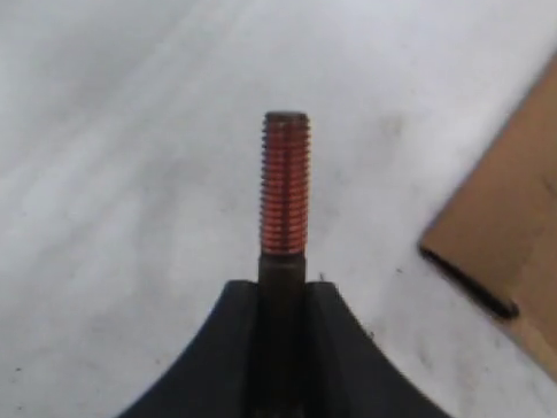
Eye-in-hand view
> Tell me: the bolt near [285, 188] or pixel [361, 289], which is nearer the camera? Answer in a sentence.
Between the bolt near [285, 188] and pixel [361, 289], the one closer to the camera is the bolt near [285, 188].
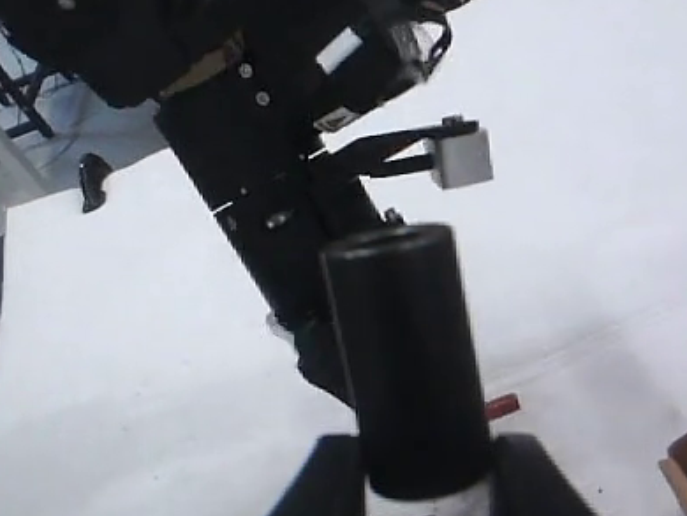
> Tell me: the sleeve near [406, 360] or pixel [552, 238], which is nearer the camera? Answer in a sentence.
Between the sleeve near [406, 360] and pixel [552, 238], the one closer to the camera is the sleeve near [406, 360].
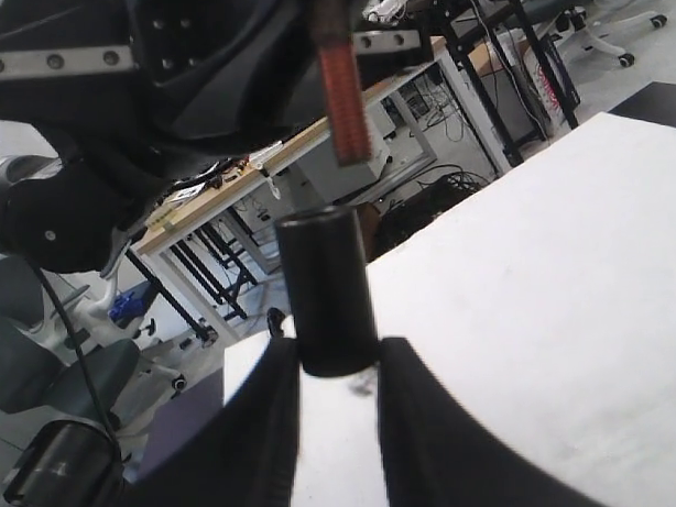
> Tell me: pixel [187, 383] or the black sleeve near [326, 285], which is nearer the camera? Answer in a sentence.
Between pixel [187, 383] and the black sleeve near [326, 285], the one closer to the camera is the black sleeve near [326, 285].
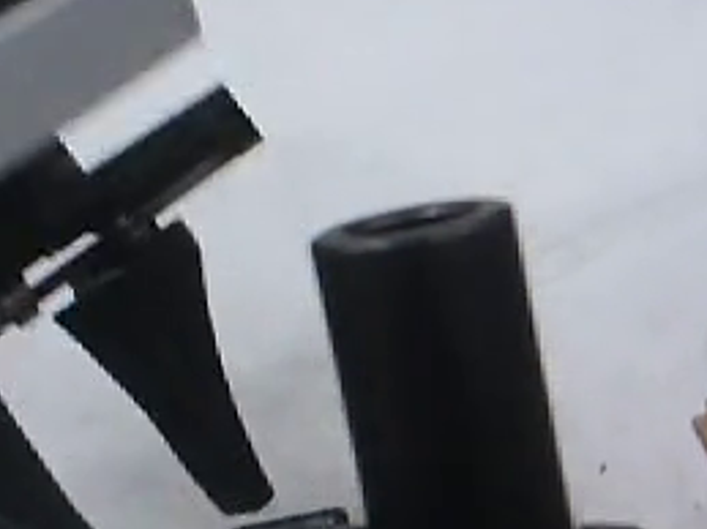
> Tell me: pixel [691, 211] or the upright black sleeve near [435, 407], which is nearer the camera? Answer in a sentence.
Between pixel [691, 211] and the upright black sleeve near [435, 407], the one closer to the camera is the upright black sleeve near [435, 407].
